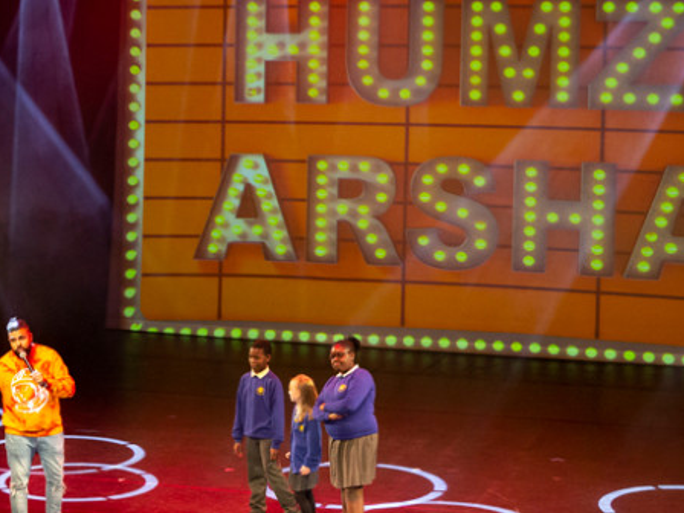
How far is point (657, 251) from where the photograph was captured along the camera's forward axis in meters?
15.1

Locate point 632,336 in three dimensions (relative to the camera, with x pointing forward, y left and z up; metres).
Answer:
(15.44, -3.11, -0.86)

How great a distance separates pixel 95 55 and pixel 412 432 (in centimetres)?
688

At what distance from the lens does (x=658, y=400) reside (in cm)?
1350

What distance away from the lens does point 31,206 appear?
1655 cm

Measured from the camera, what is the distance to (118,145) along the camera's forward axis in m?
16.3

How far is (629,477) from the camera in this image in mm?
10716

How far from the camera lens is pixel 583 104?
15.4 metres

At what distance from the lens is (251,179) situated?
16.1 metres

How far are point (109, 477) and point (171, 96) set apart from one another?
707cm

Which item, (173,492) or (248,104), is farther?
(248,104)

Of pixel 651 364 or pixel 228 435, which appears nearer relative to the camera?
pixel 228 435

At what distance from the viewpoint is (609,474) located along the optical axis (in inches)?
425

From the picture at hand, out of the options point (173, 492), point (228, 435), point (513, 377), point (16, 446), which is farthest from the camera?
point (513, 377)

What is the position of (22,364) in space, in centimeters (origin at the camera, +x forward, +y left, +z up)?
(825, 191, -65)

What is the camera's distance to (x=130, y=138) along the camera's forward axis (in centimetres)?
1635

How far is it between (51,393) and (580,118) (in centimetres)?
868

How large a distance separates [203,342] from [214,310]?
551mm

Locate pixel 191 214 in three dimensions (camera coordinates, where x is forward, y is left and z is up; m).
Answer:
(16.36, 1.76, 0.49)

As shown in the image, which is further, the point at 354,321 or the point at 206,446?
the point at 354,321

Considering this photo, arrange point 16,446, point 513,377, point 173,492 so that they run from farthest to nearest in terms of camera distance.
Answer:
point 513,377 > point 173,492 > point 16,446

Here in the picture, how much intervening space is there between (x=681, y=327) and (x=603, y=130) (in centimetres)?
226

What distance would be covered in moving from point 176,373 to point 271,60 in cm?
401
